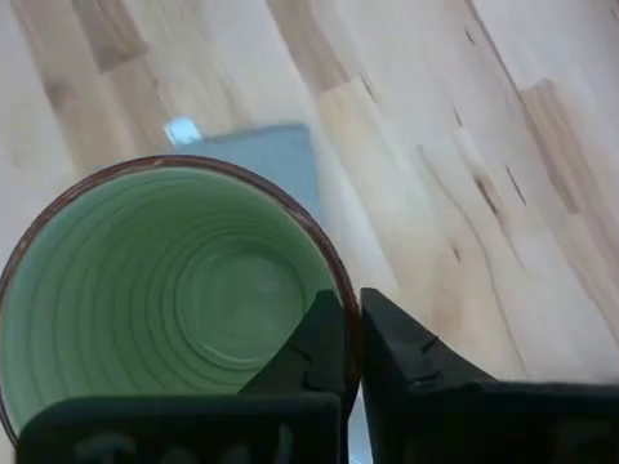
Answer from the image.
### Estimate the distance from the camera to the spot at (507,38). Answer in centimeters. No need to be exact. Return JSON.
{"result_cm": 29}

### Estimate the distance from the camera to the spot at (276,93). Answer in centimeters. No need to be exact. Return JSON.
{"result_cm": 30}

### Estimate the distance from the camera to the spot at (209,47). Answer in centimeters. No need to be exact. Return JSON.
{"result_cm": 30}

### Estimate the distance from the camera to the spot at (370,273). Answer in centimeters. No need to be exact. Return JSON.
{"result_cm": 29}

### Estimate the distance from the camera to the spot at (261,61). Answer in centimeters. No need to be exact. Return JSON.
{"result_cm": 30}

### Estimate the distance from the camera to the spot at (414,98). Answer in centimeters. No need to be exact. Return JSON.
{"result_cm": 29}

